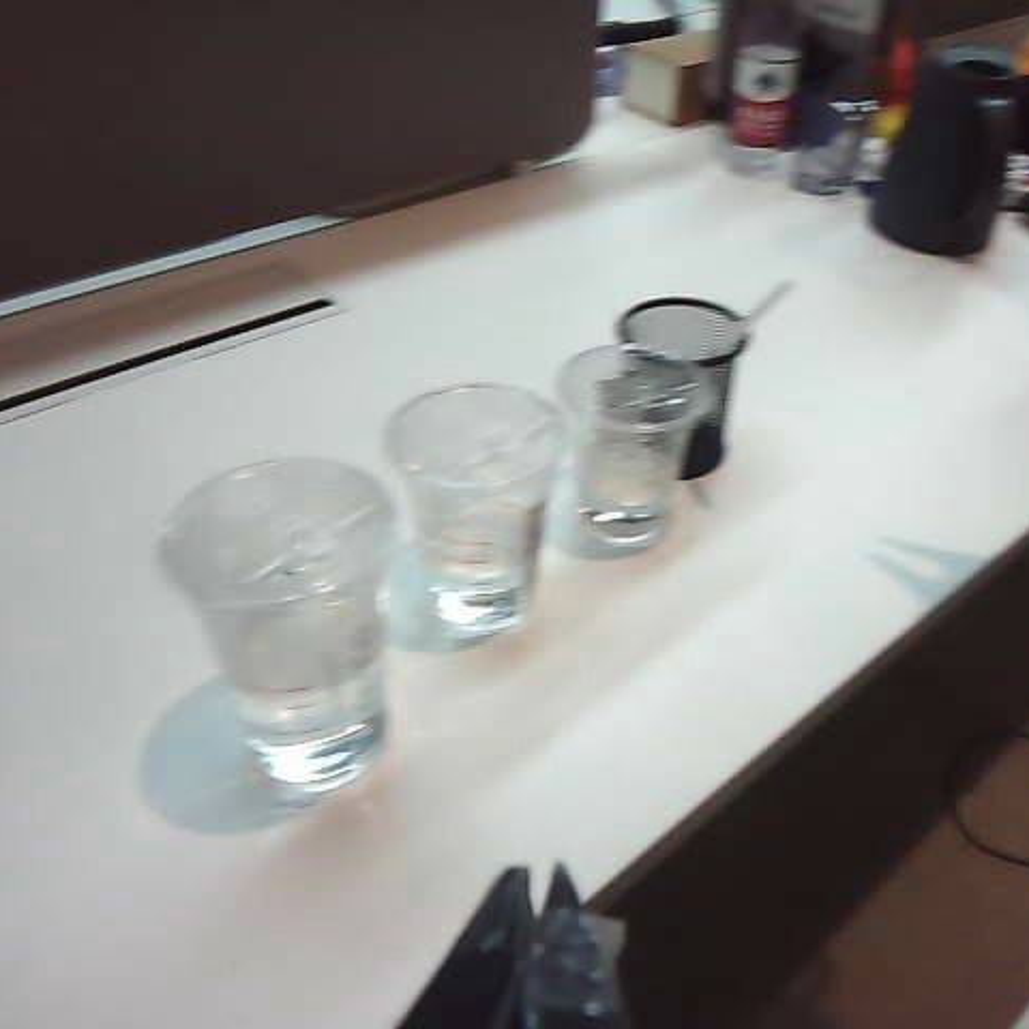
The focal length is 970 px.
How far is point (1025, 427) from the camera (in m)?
0.778
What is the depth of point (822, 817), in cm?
134.4
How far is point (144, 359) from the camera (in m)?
0.768
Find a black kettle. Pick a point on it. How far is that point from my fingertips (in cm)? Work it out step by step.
Where the fingertips would meet: at (536, 907), depth ~ 9.5 cm
Black kettle: at (944, 176), depth ~ 96.1 cm
Forward = object depth - fingertip depth = 96.1 - 9.5 = 86.6 cm
Right of the fingertips ~ 31.7 cm
Down from the fingertips ~ -37.3 cm
Distance = sqrt(forward**2 + right**2 + down**2) = sqrt(86.6**2 + 31.7**2 + (-37.3)**2) = 99.5 cm
